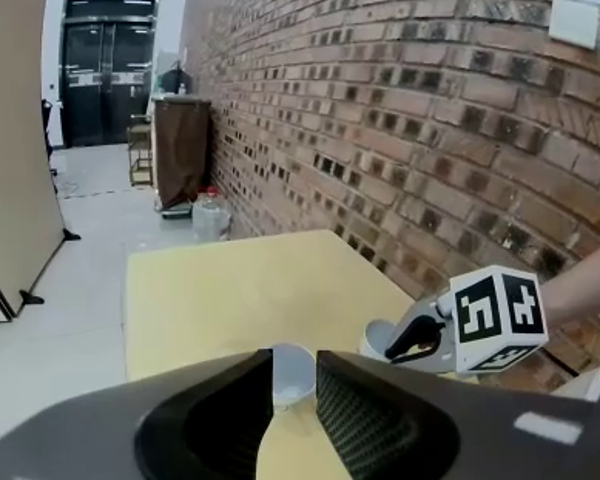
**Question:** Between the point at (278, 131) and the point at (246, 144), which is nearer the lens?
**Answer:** That's the point at (278, 131).

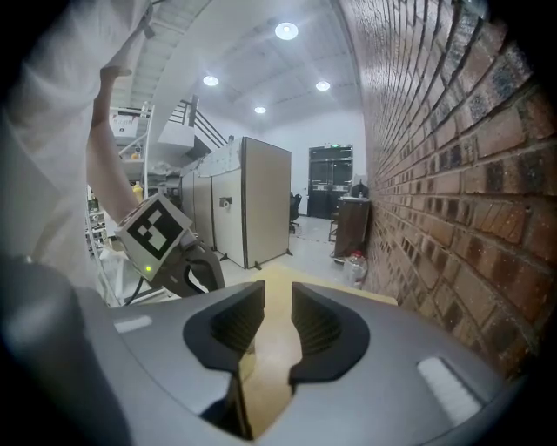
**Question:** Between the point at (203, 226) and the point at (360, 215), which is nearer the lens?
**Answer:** That's the point at (360, 215).

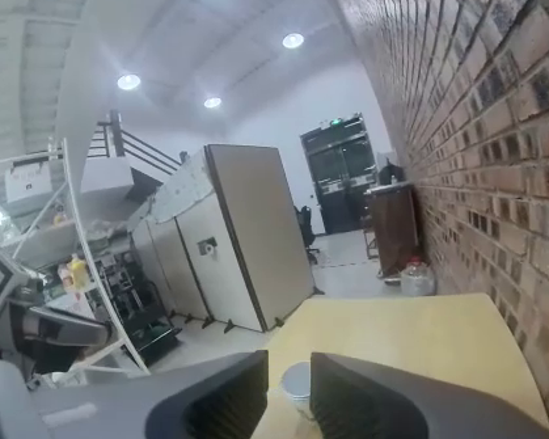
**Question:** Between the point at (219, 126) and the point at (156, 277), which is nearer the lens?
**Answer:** That's the point at (156, 277).

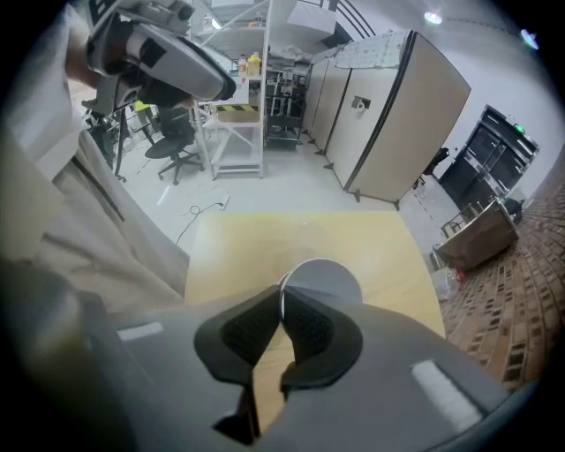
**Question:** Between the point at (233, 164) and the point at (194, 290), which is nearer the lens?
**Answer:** That's the point at (194, 290).

